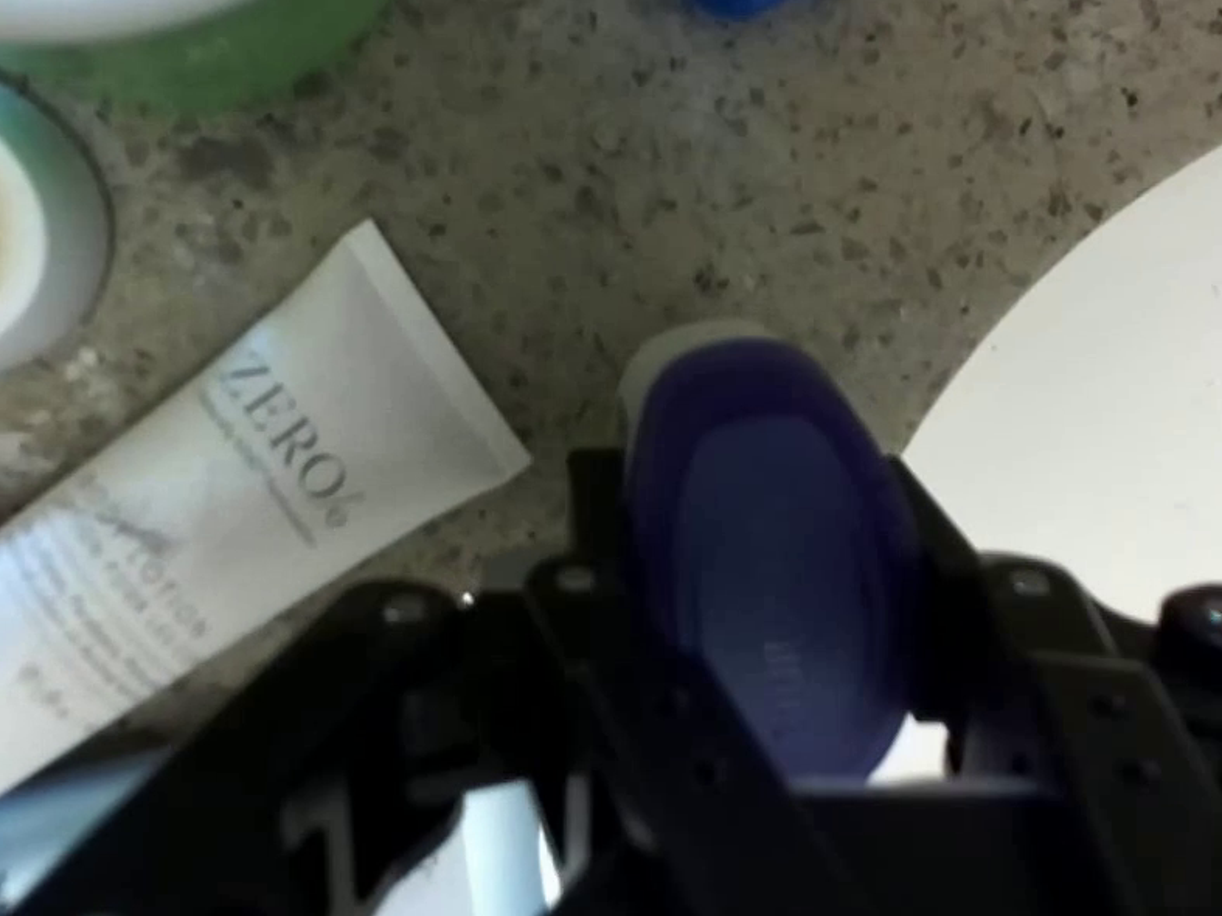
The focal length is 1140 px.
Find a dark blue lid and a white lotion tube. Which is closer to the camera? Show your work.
Dark blue lid: pixel (774, 534), depth ≈ 14.0 cm
White lotion tube: pixel (333, 433), depth ≈ 16.5 cm
Compare the depths: 14.0 < 16.5
Closer to the camera: dark blue lid
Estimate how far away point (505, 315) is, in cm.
18.3
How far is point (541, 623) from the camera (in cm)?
11.8
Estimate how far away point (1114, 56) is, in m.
0.191
